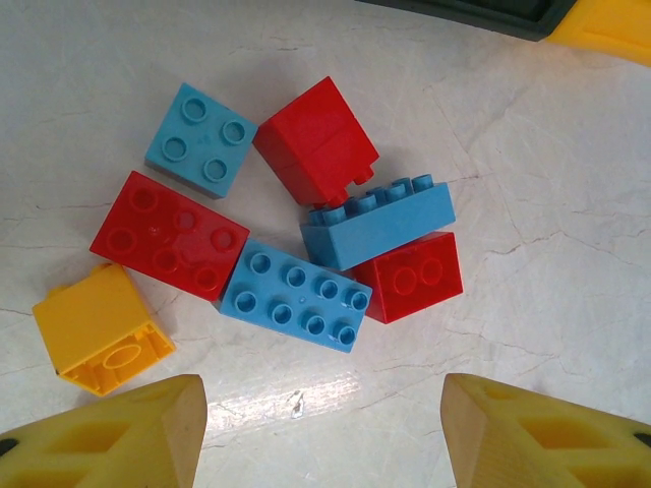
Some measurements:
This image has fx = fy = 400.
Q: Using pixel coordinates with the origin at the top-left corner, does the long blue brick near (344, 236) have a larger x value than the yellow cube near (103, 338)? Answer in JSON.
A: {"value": "yes"}
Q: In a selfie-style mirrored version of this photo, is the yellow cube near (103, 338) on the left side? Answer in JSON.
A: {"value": "no"}
